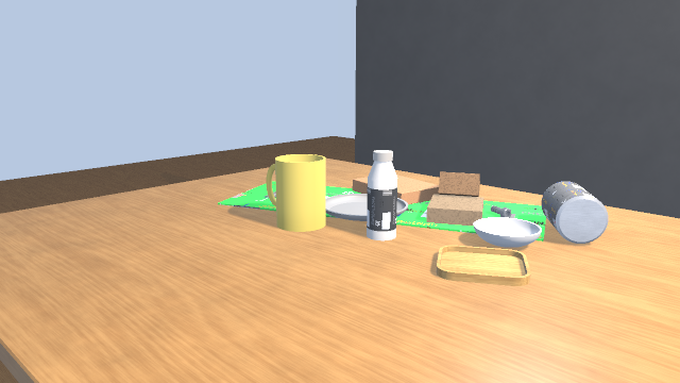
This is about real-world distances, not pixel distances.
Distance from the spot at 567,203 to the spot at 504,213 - 14.8 cm
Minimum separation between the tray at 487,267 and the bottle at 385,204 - 9.2 cm
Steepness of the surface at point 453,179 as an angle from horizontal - 68 deg
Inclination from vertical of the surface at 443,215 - 0 deg
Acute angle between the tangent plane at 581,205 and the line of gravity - 0 deg
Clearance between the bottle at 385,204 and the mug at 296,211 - 8.0 cm
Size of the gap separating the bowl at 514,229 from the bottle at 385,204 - 11.7 cm
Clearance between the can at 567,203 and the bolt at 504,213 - 5.2 cm
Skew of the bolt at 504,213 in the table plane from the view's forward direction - 25 deg
